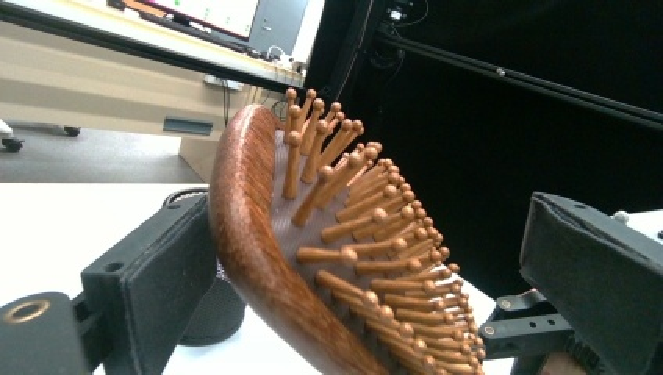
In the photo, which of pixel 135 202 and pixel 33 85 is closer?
pixel 135 202

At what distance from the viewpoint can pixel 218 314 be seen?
0.851 ft

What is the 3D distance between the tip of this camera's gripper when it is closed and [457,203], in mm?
1307

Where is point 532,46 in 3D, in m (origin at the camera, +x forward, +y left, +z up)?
(1.105, -0.655, 0.464)

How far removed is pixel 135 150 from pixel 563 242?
2.20m

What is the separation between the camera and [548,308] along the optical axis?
0.19m

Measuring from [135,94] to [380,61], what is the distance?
3.323ft

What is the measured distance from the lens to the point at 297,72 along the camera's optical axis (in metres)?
1.73

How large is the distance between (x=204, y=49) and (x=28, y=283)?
1306 millimetres

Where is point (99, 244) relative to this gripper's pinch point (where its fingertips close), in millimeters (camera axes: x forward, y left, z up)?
(211, 234, -48)

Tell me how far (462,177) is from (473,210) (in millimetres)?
132

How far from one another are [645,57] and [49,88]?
71.51 inches

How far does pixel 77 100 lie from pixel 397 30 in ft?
4.14

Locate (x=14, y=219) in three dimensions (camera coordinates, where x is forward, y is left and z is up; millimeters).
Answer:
(315, 297, -30)

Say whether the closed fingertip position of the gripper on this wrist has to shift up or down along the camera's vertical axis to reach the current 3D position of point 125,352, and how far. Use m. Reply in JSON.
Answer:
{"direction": "down", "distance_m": 0.022}

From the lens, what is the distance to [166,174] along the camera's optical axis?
5.981ft

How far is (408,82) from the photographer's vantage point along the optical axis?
4.782ft

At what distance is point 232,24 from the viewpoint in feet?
5.49

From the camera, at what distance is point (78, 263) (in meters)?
0.29

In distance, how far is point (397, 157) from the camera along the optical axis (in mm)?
1516

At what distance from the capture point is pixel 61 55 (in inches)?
42.92

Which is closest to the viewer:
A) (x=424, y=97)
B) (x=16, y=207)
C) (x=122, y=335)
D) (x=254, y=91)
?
(x=122, y=335)

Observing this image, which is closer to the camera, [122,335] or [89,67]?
[122,335]

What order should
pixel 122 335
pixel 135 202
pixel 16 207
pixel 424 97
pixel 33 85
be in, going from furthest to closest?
pixel 424 97 > pixel 33 85 > pixel 135 202 > pixel 16 207 > pixel 122 335

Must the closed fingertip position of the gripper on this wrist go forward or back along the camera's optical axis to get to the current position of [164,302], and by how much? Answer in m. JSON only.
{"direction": "back", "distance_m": 0.045}

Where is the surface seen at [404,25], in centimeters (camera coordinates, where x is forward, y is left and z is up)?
(144.2, -30.5, 69.0)

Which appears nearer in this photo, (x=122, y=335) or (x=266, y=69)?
(x=122, y=335)
